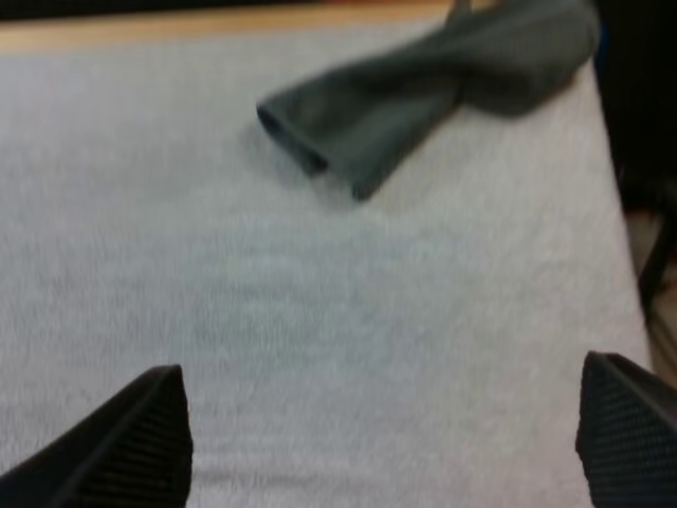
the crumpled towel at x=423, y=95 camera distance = 56.0 centimetres
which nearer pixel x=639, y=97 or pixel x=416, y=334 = Pixel x=416, y=334
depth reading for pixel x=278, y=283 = 51.5 centimetres
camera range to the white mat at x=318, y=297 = 50.3 centimetres
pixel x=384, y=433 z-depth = 44.1 centimetres
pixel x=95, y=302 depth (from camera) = 52.5 centimetres
